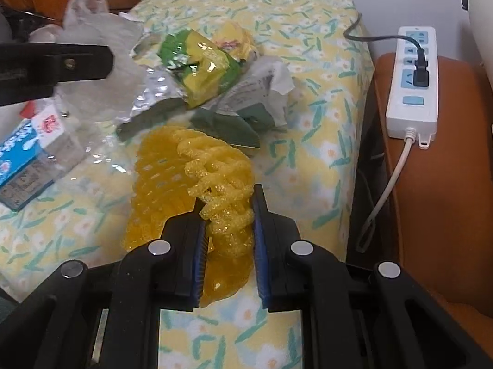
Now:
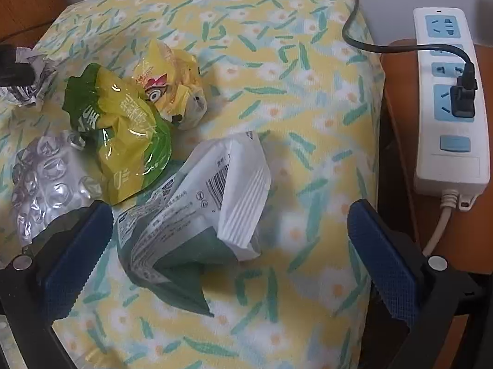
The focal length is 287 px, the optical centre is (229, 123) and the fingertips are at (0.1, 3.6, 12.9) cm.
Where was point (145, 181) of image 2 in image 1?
[218, 91]
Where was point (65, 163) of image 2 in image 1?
[164, 78]
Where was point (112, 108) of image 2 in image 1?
[198, 54]
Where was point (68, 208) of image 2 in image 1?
[167, 97]
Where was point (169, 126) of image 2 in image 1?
[237, 64]
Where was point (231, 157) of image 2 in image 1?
[275, 70]
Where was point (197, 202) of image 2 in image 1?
[258, 84]
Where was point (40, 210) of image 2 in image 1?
[146, 97]
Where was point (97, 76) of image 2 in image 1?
[188, 37]
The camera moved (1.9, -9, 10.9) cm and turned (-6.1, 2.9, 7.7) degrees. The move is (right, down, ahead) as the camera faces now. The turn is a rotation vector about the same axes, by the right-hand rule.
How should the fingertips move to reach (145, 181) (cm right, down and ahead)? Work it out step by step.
In image 1: (218, 91)
Lens distortion: small
With the camera's turn undone = (218, 91) rotated by (6.1, -2.9, -7.7) degrees = (197, 62)
Disparity in y = 62 − 181 = -119 px
Pixels from centre = 62 − 123 = -61 px
Depth = (focal length × move down − pixels from centre × move ahead) ÷ disparity = (287 × (-9) − (-61) × 10.9) ÷ (-119) = (-2583 − (-664.9)) ÷ (-119) = -1918.1 ÷ (-119) = 16.1 cm
Right of the camera ≈ -4.9 cm
Down from the camera ≈ 3.4 cm
Offset = (right, down, depth) − fingertips = (-4.9, 3.4, 16.1) − (0.1, 3.6, 12.9) = (-5.0, -0.2, 3.2) cm
Between the fingers? no
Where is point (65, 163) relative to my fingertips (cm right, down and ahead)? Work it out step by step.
In image 1: (164, 78)
Lens distortion: too large to triangulate
Depth by eye ≈ 15.9 cm
Right of the camera ≈ -10.4 cm
Down from the camera ≈ 2.6 cm
Offset = (right, down, depth) − fingertips = (-10.4, 2.6, 15.9) − (0.1, 3.6, 12.9) = (-10.5, -1.0, 3.0) cm
Between the fingers? no
